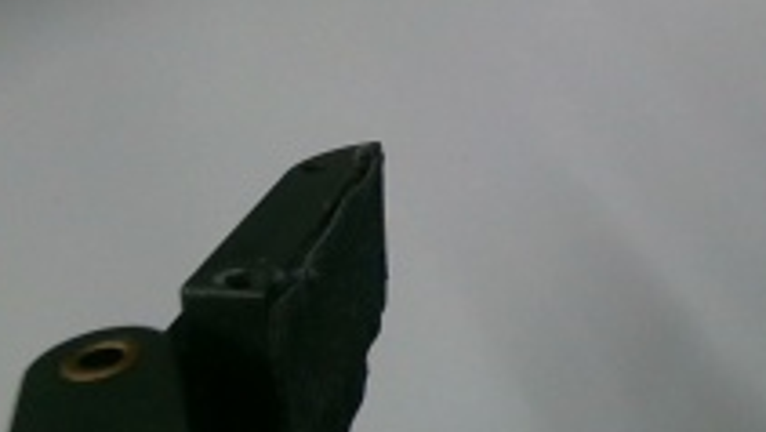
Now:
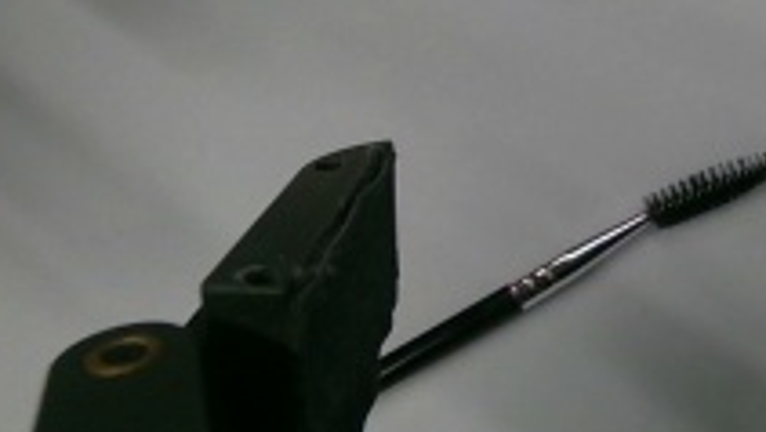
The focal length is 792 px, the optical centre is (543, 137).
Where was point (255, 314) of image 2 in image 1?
on the gripper
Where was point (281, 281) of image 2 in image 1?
on the gripper
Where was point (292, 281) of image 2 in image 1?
on the gripper
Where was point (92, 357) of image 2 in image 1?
on the gripper
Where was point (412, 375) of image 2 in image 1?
out of view
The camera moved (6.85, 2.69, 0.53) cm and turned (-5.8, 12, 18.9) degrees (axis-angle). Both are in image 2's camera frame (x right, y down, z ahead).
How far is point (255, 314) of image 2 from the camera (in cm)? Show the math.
Match in image 1: it moves with the camera, so can't triangulate
Depth by eye ≈ 6.7 cm
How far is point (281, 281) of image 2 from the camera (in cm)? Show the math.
Match in image 1: it moves with the camera, so can't triangulate
Depth by eye ≈ 7.0 cm
